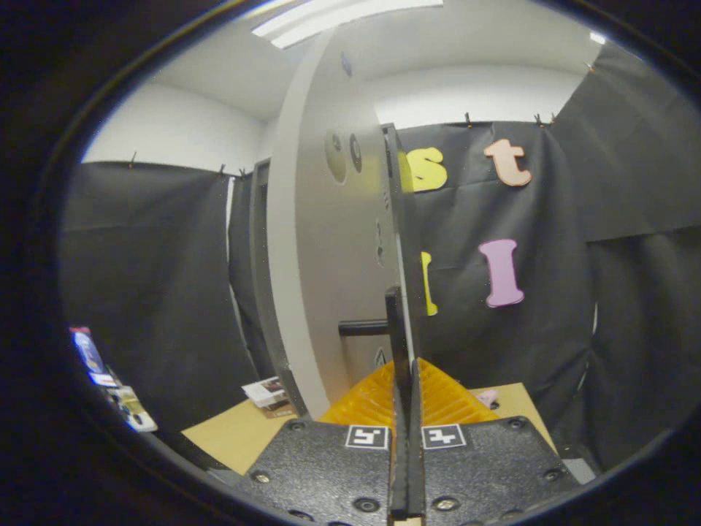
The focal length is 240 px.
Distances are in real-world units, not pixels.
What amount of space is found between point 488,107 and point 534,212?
2.526ft

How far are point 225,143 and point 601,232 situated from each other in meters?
2.43

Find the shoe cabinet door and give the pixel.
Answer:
(326, 256)

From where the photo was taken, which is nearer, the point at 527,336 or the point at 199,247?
the point at 527,336

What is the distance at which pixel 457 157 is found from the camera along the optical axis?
949 millimetres

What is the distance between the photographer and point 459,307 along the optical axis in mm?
945

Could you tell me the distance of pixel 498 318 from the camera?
34.19 inches

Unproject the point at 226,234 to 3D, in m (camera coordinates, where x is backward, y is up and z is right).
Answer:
(-1.317, 0.202, -0.767)

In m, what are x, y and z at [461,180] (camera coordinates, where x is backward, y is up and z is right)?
(-0.943, 0.443, 0.480)

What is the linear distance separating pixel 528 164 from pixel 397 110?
0.82 m

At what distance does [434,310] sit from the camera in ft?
3.27

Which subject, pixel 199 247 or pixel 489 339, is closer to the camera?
pixel 489 339

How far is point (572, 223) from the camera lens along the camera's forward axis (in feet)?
2.34

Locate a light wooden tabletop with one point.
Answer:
[232,435]

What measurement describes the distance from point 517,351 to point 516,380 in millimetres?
194

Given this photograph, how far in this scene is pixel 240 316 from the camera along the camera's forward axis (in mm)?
1270

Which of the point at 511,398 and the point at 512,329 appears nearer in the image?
the point at 511,398

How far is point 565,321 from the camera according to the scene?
0.72 metres

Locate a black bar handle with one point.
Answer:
(365, 327)

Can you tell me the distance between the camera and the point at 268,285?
615 millimetres
